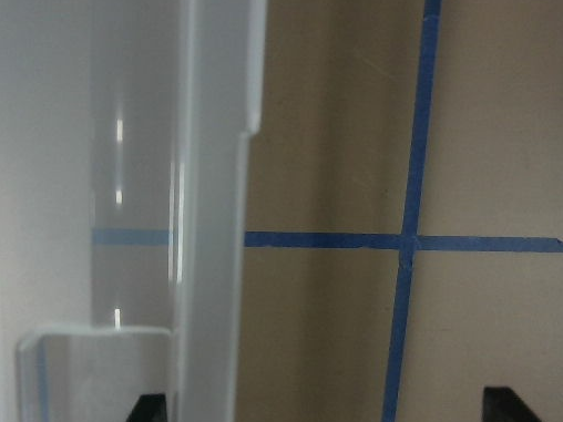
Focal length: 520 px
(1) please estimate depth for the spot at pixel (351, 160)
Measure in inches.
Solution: Approx. 12.4 inches
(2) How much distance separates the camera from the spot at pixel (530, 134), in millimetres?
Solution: Approx. 323 millimetres
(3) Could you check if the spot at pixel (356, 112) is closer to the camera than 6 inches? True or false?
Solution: False
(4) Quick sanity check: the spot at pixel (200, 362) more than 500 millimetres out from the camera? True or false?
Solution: False
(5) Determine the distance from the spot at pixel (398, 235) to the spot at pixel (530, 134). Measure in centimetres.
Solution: Approx. 10.4 centimetres
